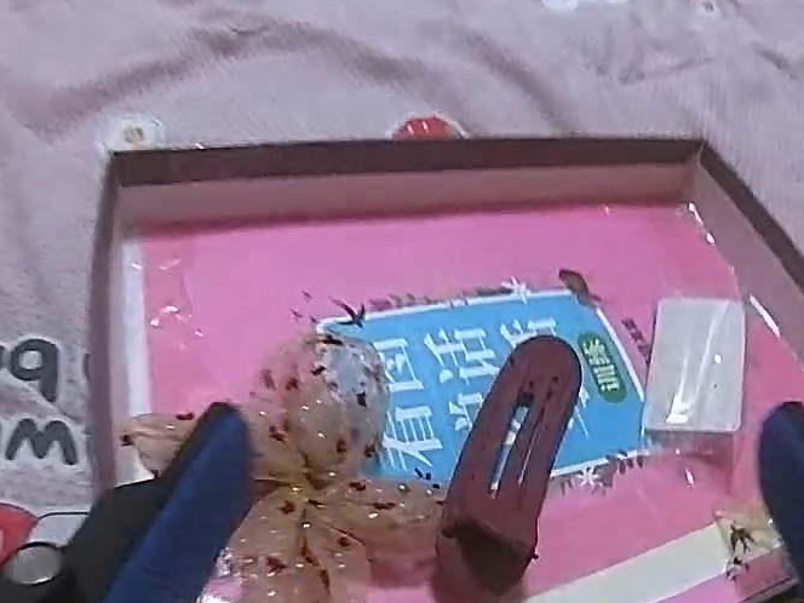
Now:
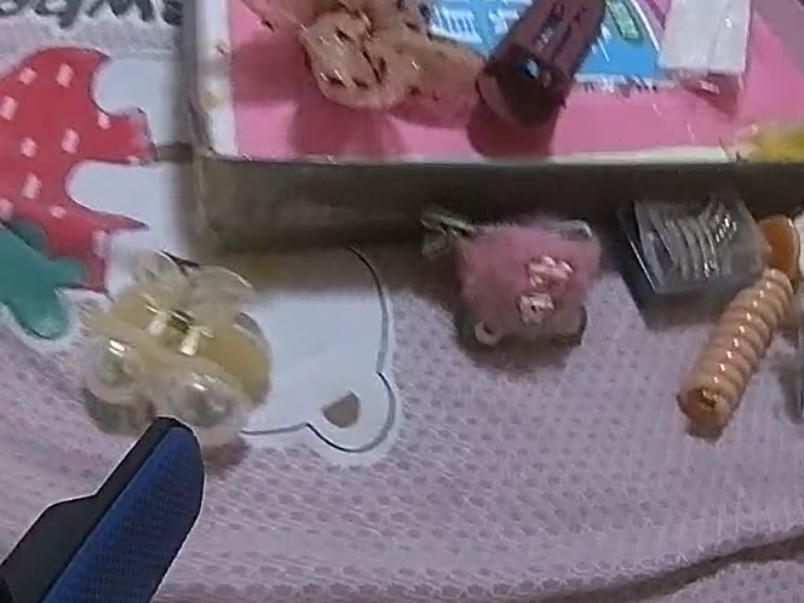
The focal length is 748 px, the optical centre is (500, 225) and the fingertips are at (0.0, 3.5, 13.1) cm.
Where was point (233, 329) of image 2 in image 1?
out of view
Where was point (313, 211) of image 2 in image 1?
out of view
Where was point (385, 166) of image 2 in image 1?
out of view
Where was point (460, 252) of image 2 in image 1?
out of view
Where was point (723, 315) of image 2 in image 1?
out of view
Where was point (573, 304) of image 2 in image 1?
out of view
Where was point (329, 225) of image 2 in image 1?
out of view
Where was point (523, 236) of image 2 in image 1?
out of view
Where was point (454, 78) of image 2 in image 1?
[411, 538]
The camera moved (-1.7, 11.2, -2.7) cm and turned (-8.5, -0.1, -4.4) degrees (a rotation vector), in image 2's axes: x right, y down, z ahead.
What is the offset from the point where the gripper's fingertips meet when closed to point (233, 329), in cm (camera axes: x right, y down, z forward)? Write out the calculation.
Same point in image 1: out of view, so can't triangulate
Depth ≈ 16.8 cm
Right of the camera ≈ -6.3 cm
Down from the camera ≈ 2.5 cm
Offset = (right, down, depth) - fingertips = (-6.3, 2.5, 16.8) - (0.0, 3.5, 13.1) = (-6.3, -1.0, 3.7) cm
Between the fingers? no
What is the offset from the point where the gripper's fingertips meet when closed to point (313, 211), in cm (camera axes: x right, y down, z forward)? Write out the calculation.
Same point in image 1: out of view, so can't triangulate
Depth ≈ 19.6 cm
Right of the camera = (x - centre x) × depth / focal length = (313 - 500) × 19.6 / 748 = -4.9 cm
Down from the camera = (y - centre y) × depth / focal length = (211 - 225) × 19.6 / 748 = -0.4 cm
Offset = (right, down, depth) - fingertips = (-4.9, -0.4, 19.6) - (0.0, 3.5, 13.1) = (-4.9, -3.9, 6.5) cm
Between the fingers? no
